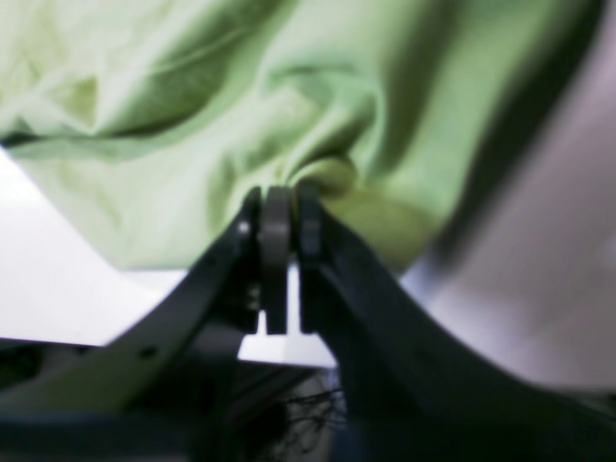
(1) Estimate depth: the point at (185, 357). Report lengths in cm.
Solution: 5.9
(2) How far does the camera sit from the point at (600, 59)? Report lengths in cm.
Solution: 14.4
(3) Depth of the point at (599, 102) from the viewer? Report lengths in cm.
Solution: 14.3
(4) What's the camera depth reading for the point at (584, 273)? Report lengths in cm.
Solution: 14.0
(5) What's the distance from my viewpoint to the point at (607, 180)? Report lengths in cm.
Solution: 13.9
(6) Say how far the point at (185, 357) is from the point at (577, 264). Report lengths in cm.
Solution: 15.0
